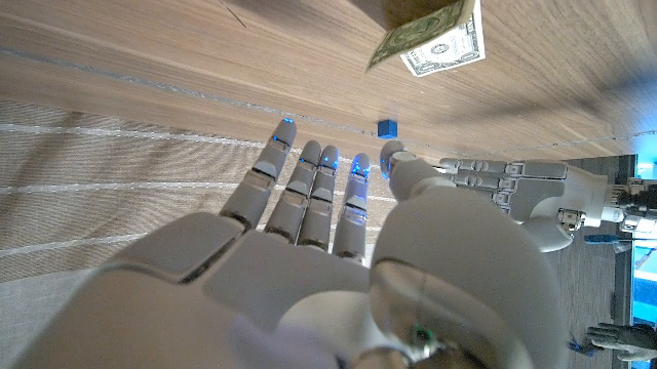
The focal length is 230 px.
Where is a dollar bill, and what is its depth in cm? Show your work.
Pixel: (455, 49)
Edge pixels: (416, 75), (481, 28)
Apparent size = sqrt((481 - 416)^2 + (75 - 28)^2) = 80 px
True size: about 7.1 cm
Depth = focal length * true size / apparent size = 230 * 7.1 / 80 = 20.4 cm
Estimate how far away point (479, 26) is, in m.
0.179
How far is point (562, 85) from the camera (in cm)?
26.1
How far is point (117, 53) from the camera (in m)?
0.250
